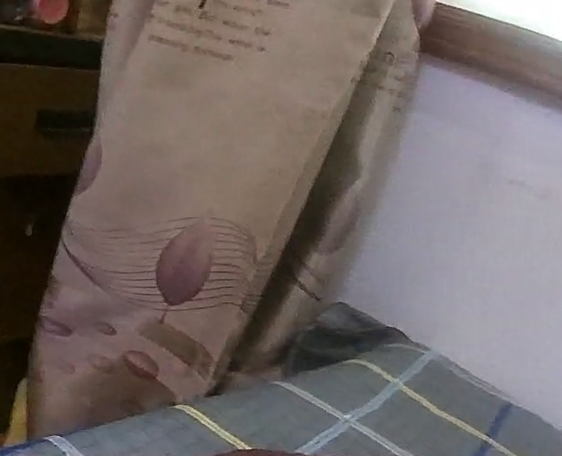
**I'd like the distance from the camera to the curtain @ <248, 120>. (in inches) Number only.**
24.7

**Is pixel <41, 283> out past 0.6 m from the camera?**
yes

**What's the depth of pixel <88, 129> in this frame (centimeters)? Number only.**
84.0

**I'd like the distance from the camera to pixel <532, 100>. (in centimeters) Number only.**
69.5

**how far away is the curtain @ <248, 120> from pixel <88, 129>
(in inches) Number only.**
12.2

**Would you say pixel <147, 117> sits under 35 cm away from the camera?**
no

